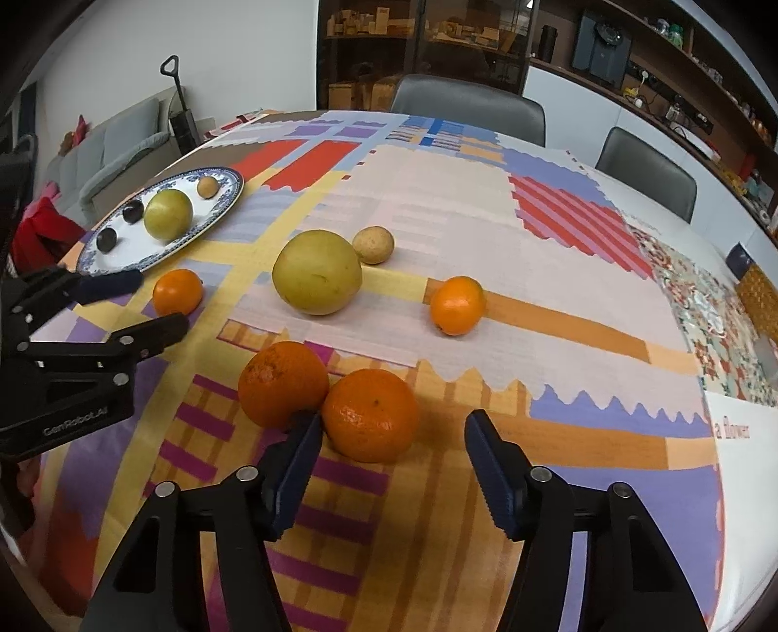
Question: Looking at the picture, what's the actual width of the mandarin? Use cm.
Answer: 3.8

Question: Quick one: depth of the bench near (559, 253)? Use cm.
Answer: 24.4

